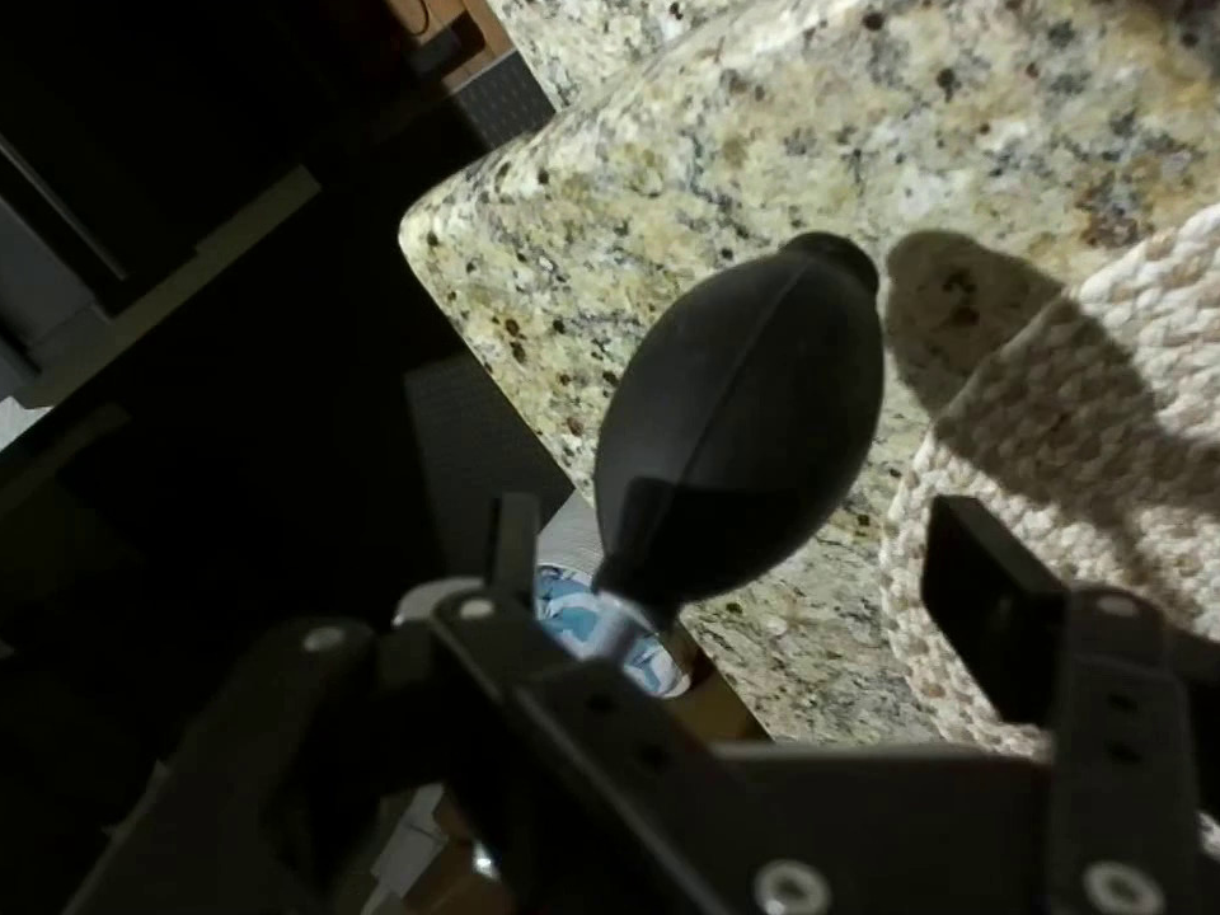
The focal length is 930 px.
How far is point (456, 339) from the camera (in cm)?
199.3
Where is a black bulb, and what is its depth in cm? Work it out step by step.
Position in the image: (754, 407)
Edge pixels: (629, 363), (849, 487)
Size in the image = sqrt((849 - 629)^2 + (487 - 363)^2) = 253 px
Physical size: about 4.8 cm
Depth = focal length * physical size / size in the image = 930 * 4.8 / 253 = 17.6 cm
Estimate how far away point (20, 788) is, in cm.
296.9
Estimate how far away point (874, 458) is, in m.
0.288
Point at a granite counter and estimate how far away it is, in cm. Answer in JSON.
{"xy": [639, 216], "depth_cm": 26.8}
